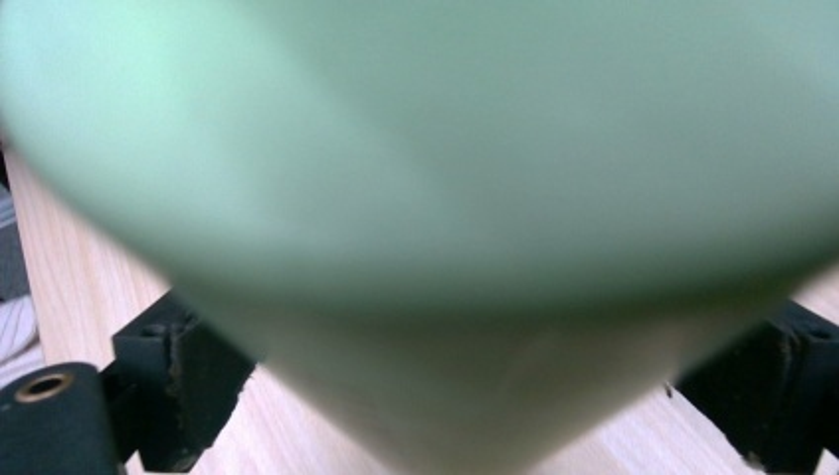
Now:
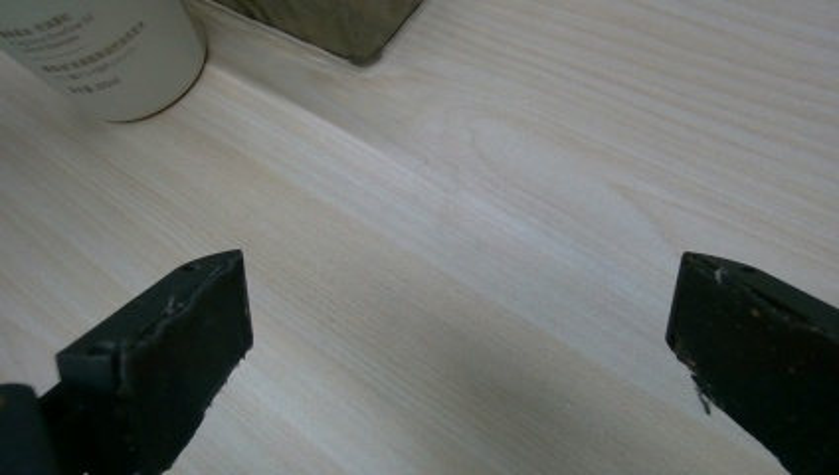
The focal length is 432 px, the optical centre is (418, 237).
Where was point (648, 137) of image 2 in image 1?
out of view
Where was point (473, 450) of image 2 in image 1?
out of view
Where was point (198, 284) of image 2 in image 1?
on the gripper
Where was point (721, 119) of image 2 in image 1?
out of view
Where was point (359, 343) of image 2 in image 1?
out of view
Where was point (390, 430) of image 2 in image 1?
out of view
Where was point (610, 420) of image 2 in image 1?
out of view
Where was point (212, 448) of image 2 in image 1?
out of view
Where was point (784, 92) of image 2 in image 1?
out of view
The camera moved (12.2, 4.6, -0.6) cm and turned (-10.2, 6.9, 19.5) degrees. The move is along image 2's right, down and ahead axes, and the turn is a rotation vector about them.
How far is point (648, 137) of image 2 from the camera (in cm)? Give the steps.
Same point in image 1: out of view, so can't triangulate
Estimated depth ≈ 18.9 cm
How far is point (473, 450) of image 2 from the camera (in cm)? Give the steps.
Same point in image 1: out of view, so can't triangulate
Estimated depth ≈ 15.2 cm
